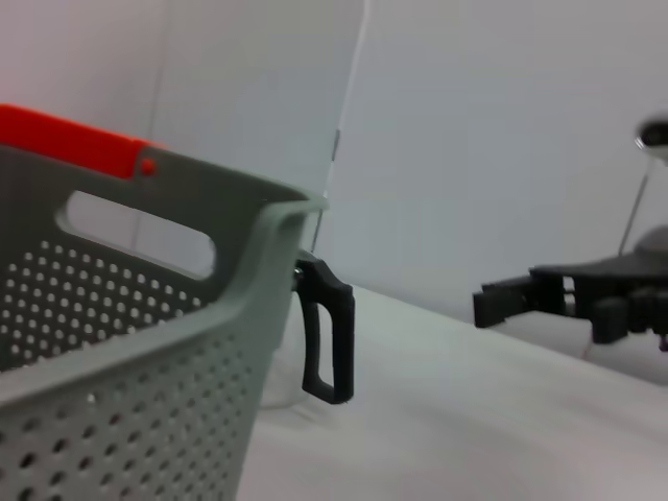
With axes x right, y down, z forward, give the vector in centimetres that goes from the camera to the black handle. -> [-0.6, 2.4, 46.5]
